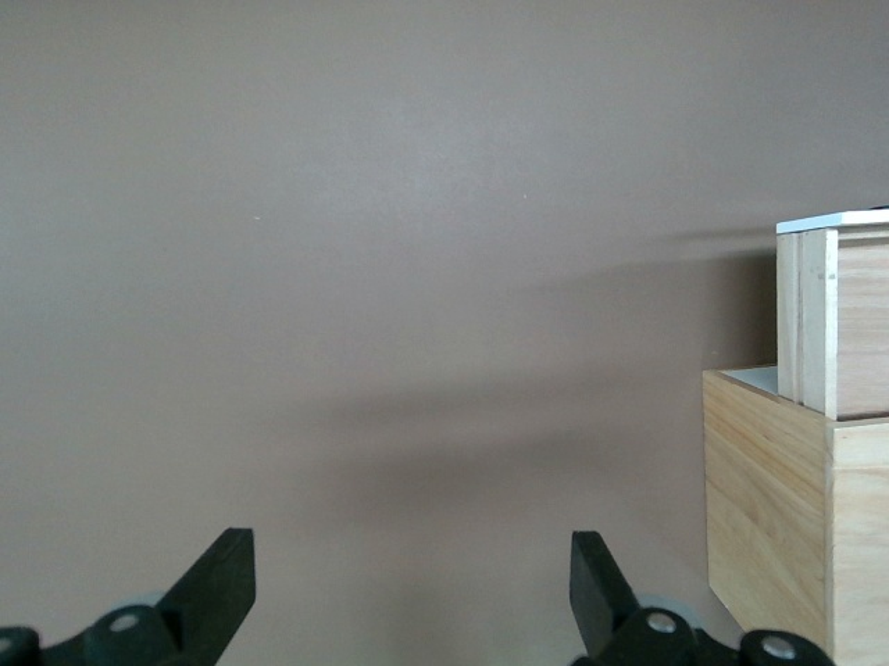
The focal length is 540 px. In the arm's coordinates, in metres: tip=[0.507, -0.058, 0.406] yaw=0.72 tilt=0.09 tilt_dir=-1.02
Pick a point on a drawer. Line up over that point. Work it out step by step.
Drawer: pixel (834, 318)
Spot straight below the gripper: (444, 330)
Gap right in the image ≈ 0.288 m
Gap up in the image ≈ 0.032 m
Image right, in the arm's axes = (cos(yaw), sin(yaw)) = (cos(0.72), sin(0.72)) = (0.752, 0.659)
Image up, in the arm's axes = (-sin(yaw), cos(yaw)) = (-0.659, 0.752)
Move = gap right × image right + gap up × image up = 0.288 × (0.752, 0.659) + 0.032 × (-0.659, 0.752) = (0.195, 0.214) m
Target = tip + move = (0.507, -0.058) + (0.195, 0.214) = (0.702, 0.156) m
Distance to move = √(0.195² + 0.214²) = 0.290 m
Already lined up (within 0.02 m)? 0.290 ≥ 0.02, so no
